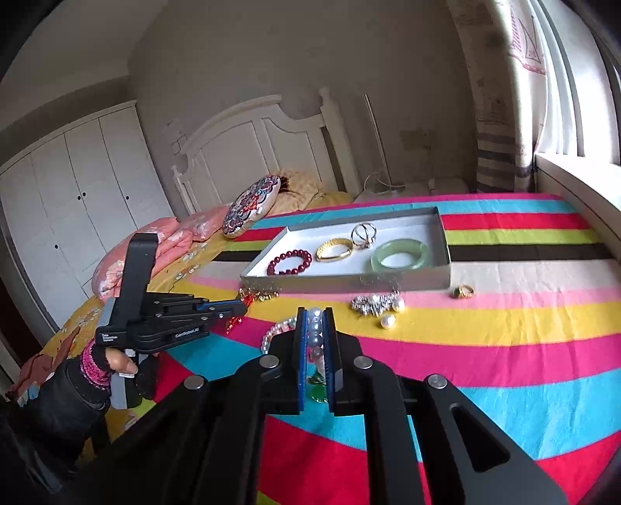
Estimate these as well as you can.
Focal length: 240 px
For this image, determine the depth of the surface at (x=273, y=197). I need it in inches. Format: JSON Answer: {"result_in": 41.6}
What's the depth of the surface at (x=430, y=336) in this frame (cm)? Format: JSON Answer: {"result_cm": 19.7}
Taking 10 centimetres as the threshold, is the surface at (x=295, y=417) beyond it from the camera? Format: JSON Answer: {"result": true}
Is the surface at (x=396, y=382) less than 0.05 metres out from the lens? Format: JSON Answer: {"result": false}
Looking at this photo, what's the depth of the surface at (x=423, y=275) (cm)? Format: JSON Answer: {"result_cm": 23.9}
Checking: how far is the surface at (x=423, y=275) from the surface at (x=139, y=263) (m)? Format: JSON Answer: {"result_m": 0.279}
